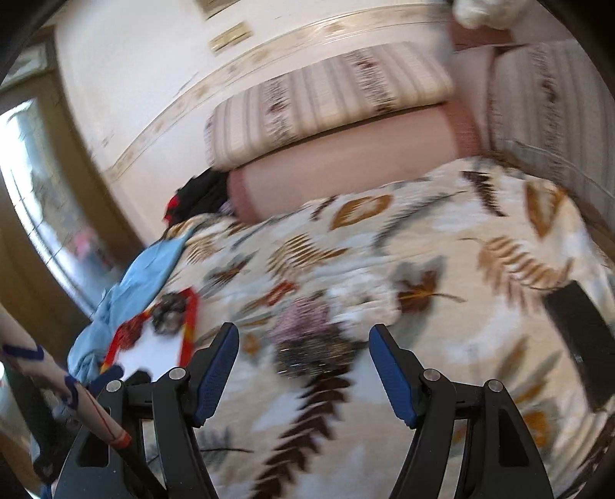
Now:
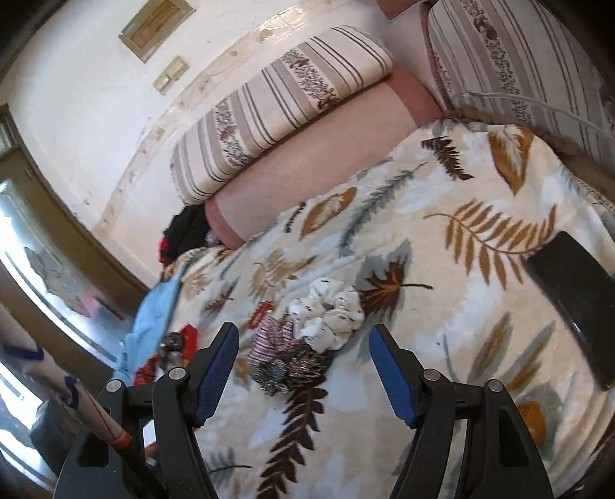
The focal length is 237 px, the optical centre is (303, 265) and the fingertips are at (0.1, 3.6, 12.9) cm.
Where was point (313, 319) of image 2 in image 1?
[349, 307]
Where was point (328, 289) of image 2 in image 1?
[367, 282]
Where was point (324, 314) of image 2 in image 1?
[360, 304]
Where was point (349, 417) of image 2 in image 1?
[378, 410]
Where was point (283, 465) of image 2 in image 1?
[294, 454]
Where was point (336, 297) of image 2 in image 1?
[374, 291]
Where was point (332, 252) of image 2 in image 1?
[365, 249]
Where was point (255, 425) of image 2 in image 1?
[263, 407]
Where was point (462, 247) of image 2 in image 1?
[491, 273]
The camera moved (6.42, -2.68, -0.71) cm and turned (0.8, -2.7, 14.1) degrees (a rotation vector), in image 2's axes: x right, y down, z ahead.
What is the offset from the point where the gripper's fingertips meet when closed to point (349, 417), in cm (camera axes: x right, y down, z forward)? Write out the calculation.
In image 1: (378, 410)
Lens distortion: too large to triangulate
Depth by eye: about 18.4 cm
Right of the camera: about 4.3 cm
Down from the camera: about 14.3 cm
From the fingertips = (right, down, depth) - fingertips = (4.3, 14.3, 18.4) - (0.1, 3.6, 12.9) = (4.2, 10.7, 5.5) cm
Between the fingers? no
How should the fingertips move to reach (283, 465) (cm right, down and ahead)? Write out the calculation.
In image 1: (294, 454)
Lens distortion: too large to triangulate
Depth by eye: about 17.6 cm
Right of the camera: about -2.0 cm
Down from the camera: about 20.5 cm
From the fingertips = (right, down, depth) - fingertips = (-2.0, 20.5, 17.6) - (0.1, 3.6, 12.9) = (-2.1, 16.9, 4.7) cm
Between the fingers? no
